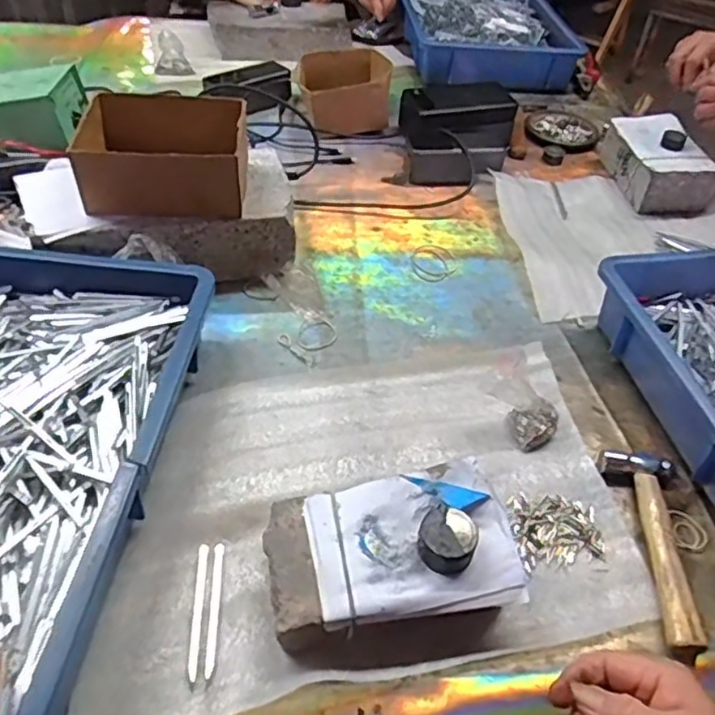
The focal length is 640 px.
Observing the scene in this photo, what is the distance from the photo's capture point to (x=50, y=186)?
2.007ft

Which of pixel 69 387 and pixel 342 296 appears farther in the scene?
pixel 342 296

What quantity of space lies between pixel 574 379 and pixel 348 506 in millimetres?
270

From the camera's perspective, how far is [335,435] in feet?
1.75

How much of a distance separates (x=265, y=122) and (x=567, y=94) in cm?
49.2

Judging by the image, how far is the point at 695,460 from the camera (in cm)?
51.7

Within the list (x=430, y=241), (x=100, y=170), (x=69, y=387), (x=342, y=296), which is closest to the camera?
(x=69, y=387)

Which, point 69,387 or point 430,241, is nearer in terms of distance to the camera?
point 69,387

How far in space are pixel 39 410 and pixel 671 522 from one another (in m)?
0.49

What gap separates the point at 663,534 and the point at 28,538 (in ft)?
1.46

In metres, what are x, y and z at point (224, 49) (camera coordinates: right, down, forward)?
(-0.221, -0.513, 1.040)

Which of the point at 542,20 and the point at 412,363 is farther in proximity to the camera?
the point at 542,20

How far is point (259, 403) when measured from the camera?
550mm

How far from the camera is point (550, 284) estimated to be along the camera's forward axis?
26.86 inches

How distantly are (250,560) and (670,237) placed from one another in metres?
0.60

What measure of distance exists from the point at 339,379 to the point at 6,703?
0.32 meters

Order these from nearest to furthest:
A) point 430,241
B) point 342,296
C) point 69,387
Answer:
1. point 69,387
2. point 342,296
3. point 430,241

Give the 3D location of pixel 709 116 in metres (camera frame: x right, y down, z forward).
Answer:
(0.424, -0.290, 0.731)

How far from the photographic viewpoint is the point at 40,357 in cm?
53.3

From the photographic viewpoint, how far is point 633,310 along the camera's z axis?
0.56 meters

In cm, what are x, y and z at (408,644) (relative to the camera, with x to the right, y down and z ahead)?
(3.4, 18.7, 43.2)

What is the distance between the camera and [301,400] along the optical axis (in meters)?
0.56

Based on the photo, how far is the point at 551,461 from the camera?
53.8 cm
